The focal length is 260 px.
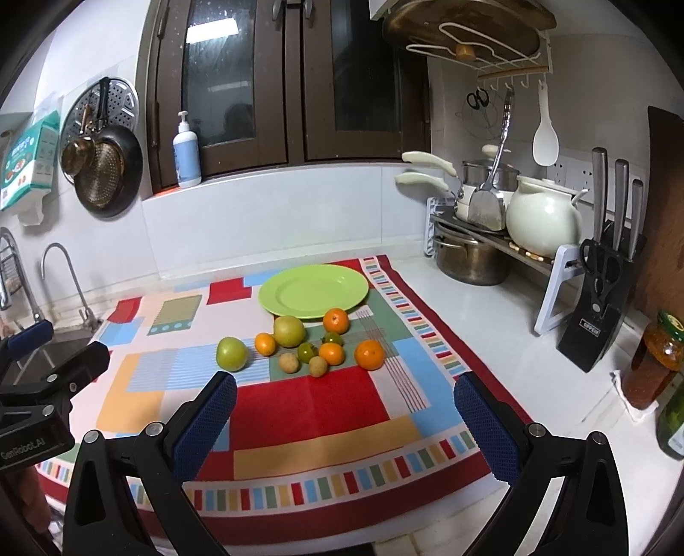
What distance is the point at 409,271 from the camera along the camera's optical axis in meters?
0.629

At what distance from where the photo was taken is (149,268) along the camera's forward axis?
53.5cm

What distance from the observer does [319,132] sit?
564 millimetres

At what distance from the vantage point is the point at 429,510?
6.87 inches

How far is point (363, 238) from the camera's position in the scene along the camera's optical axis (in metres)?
0.663

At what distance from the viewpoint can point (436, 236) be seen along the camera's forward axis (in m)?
0.602

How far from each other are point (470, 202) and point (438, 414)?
17.06 inches

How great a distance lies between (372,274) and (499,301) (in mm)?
297

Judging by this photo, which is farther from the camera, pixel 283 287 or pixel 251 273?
pixel 251 273

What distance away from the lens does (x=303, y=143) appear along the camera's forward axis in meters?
0.570

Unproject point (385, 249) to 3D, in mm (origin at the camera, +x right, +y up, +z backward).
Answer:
(102, 114, -675)

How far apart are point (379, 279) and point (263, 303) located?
262 mm

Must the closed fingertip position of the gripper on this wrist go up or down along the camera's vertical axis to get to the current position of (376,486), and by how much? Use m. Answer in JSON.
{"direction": "down", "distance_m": 0.150}

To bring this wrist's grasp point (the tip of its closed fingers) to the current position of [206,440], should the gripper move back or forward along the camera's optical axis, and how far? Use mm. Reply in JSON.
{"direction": "back", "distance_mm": 54}

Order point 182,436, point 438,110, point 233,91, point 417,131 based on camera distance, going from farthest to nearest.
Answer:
point 417,131, point 438,110, point 233,91, point 182,436

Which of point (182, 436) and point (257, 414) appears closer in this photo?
point (182, 436)

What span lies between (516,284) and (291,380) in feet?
1.850

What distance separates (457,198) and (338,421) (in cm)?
54.0

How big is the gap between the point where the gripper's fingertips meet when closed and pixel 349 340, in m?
0.284

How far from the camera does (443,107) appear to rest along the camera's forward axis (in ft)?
1.775

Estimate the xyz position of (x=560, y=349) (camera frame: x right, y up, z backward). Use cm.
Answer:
(37.1, -9.7, -33.7)

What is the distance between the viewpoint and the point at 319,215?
60.5 centimetres

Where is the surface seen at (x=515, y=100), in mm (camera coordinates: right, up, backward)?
(386, 441, -383)

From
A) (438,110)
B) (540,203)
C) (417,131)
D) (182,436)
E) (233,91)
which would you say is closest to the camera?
(182,436)

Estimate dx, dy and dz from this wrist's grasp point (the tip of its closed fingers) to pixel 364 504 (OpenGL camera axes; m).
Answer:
(0.016, -0.161, -0.058)

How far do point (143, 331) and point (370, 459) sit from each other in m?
0.497

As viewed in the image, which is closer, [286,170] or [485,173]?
[485,173]
